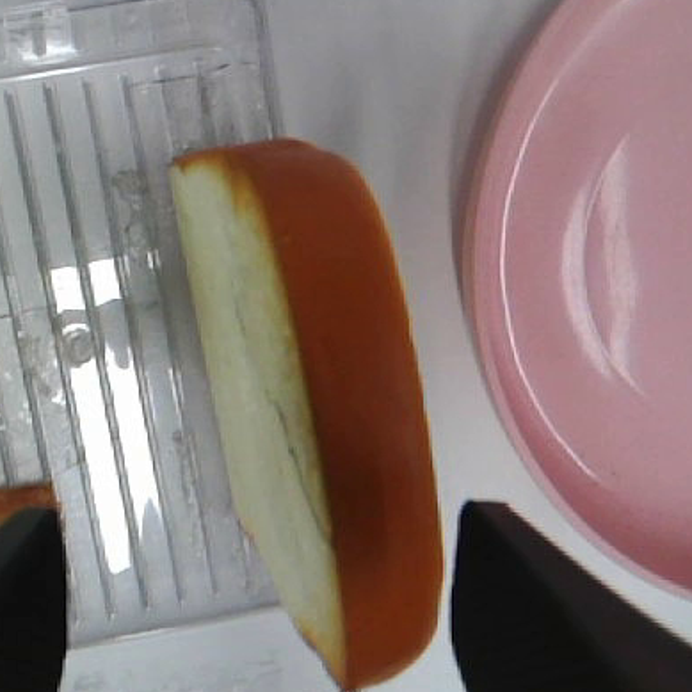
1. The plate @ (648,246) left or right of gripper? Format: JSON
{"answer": "right"}
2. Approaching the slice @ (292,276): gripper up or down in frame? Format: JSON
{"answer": "up"}
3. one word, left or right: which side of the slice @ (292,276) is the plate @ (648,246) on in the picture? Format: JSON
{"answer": "right"}
